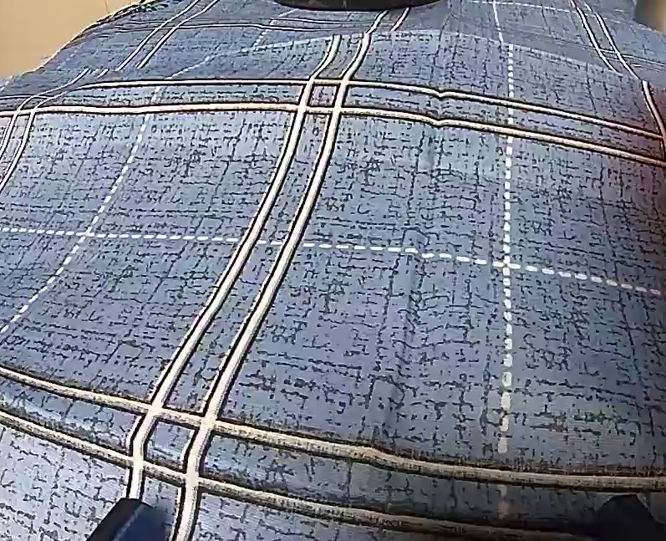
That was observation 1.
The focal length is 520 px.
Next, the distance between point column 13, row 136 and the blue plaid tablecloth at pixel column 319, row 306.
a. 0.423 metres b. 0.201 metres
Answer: b
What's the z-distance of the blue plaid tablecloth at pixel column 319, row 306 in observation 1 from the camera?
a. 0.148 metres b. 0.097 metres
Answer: a
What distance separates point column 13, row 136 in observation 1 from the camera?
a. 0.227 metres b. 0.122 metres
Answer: a
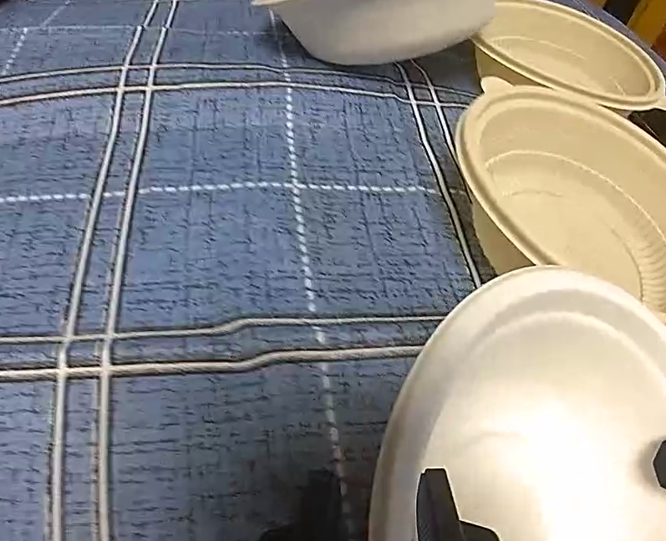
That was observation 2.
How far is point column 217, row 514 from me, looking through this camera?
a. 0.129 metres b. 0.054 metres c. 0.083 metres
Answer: a
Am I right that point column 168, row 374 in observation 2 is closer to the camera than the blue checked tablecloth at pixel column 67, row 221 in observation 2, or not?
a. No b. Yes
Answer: b
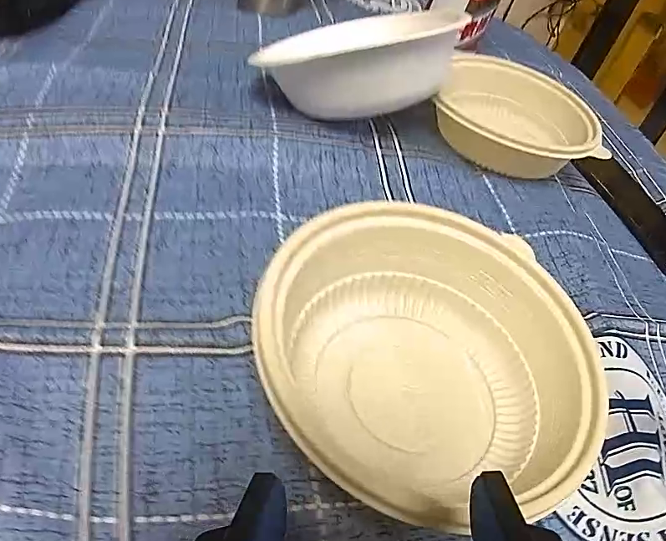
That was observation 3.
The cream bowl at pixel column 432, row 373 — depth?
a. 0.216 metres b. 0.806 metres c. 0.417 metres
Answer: a
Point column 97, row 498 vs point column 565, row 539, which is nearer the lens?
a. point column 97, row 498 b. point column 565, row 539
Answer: a
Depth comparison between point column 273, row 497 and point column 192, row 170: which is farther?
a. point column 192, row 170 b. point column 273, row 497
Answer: a
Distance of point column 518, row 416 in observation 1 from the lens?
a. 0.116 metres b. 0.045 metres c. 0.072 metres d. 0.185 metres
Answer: a
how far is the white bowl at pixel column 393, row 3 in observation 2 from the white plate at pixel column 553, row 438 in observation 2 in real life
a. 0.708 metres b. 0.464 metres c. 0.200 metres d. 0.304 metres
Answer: c
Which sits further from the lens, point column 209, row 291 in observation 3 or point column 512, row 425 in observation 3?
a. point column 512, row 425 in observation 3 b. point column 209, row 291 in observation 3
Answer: b
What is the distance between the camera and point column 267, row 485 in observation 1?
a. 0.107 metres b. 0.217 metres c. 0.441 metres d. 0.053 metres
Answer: a
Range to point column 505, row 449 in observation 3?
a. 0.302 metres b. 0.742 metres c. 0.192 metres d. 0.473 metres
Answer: c
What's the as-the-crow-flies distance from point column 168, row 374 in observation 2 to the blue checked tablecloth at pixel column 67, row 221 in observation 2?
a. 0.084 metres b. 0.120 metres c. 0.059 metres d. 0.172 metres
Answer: a
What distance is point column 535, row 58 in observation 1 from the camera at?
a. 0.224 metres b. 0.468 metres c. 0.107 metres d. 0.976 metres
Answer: a
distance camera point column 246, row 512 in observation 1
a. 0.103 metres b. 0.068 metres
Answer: a
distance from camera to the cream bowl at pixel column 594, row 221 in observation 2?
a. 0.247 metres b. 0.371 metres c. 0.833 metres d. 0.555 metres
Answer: a
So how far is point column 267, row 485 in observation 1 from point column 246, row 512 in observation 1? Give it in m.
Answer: 0.008 metres.
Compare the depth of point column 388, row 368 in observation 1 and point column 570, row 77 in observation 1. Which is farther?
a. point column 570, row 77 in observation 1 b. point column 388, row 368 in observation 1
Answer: a
